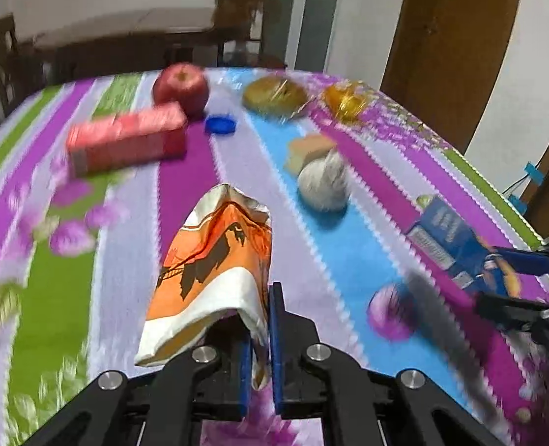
Which is more close to camera, the spot at pixel x=216, y=194 or the spot at pixel x=87, y=95? the spot at pixel x=216, y=194
Which is more close to camera, the spot at pixel x=239, y=414 or the spot at pixel x=19, y=241? the spot at pixel x=239, y=414
Which is more close to camera, the spot at pixel x=470, y=346 or the spot at pixel x=206, y=100? the spot at pixel x=470, y=346
Can you measure the spot at pixel x=424, y=170 to the spot at pixel x=87, y=95? about 56.4 cm
Along the viewing direction, how far away is the spot at pixel x=424, y=170? about 37.2 cm
